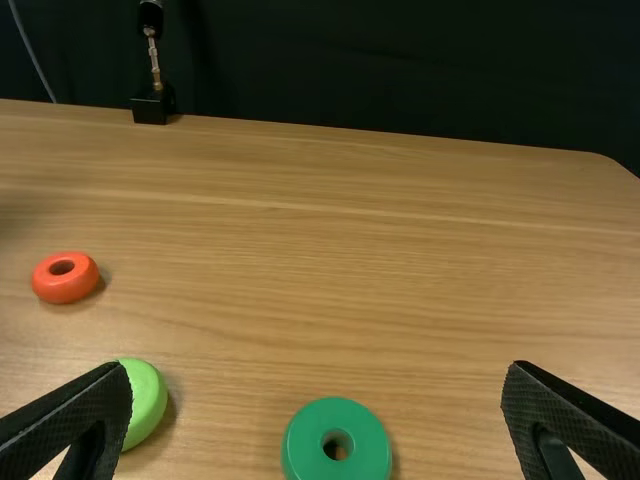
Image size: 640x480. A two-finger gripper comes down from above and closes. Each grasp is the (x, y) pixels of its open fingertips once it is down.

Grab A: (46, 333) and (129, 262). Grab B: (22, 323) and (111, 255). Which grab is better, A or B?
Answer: B

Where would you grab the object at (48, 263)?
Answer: [[18, 301], [113, 268]]

